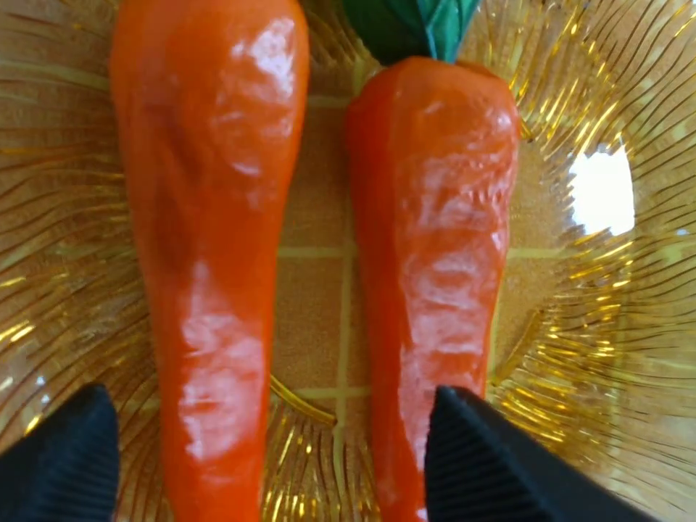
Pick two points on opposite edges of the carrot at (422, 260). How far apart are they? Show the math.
Physical span ≈ 3.5 cm
Edges: (359, 261), (504, 260)
Span in pixels = √((504 - 359)² + (261 - 260)²) = 145 px
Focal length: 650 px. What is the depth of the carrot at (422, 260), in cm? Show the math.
Distance = focal length × physical span / span in pixels = 650 × 3.5 / 145 = 15.7 cm
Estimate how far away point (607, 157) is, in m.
0.202
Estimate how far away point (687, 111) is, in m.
0.197
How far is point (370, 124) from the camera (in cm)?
15.2
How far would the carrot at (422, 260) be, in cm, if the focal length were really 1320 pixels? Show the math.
Distance = focal length × physical span / span in pixels = 1320 × 3.5 / 145 = 31.9 cm
